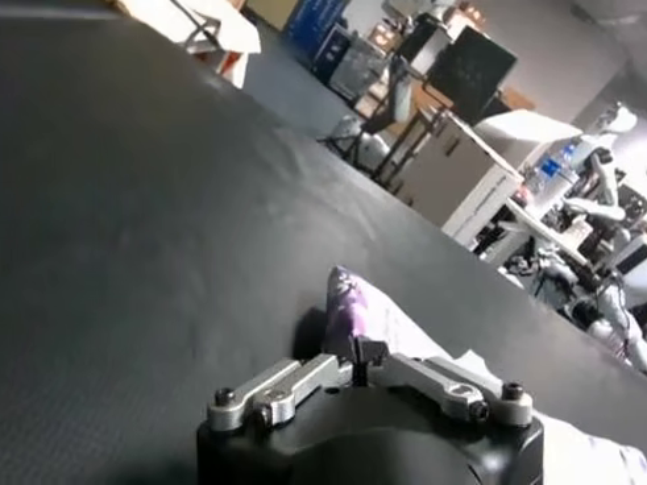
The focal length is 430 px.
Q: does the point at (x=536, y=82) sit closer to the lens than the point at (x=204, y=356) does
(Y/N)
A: N
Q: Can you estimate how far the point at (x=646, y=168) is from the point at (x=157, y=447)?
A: roughly 7.434 m
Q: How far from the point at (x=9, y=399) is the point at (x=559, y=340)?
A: roughly 0.592 m
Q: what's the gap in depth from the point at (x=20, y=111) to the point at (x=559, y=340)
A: roughly 0.295 m
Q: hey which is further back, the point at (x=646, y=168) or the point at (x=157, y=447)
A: the point at (x=646, y=168)
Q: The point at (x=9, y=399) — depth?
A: roughly 0.142 m
